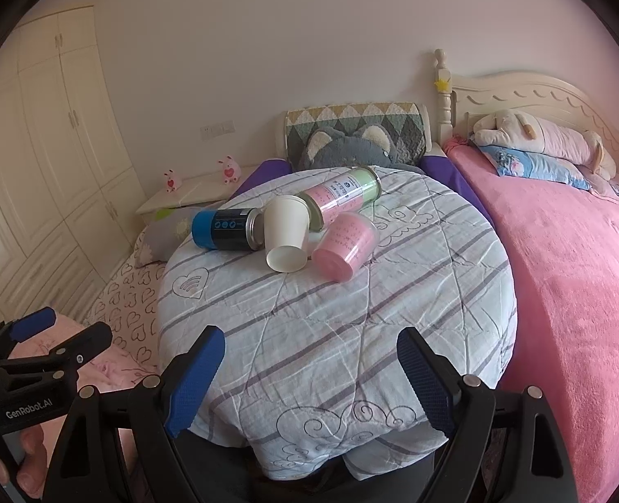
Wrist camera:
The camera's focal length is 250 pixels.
From this vantage point, how far off is the surface at (316, 403) in metres? No need to be exact.
Answer: Depth: 0.19 metres.
Could you check which is nearer to the camera, the surface at (372, 239) or the surface at (117, 397)?
Answer: The surface at (117, 397) sits closer.
Say which is more distant from the camera: the surface at (204, 247) or the surface at (259, 59).
Answer: The surface at (259, 59) is farther.
Which one is more distant from the lens: the surface at (445, 190) or the surface at (379, 463)?
Answer: The surface at (445, 190) lies farther out.
If I drew a straight line from the surface at (204, 247) to the surface at (379, 463), how long would it be in metres? No need to be exact.
Answer: Estimated: 0.41 metres.
Measure the surface at (316, 403) to the surface at (259, 59), straight line. Give it in metres. No need to be exact.
Answer: approx 1.49 metres
So how far is the surface at (445, 190) from the surface at (372, 239) in metres? No need to be exact.
Answer: About 0.26 metres, straight-line.
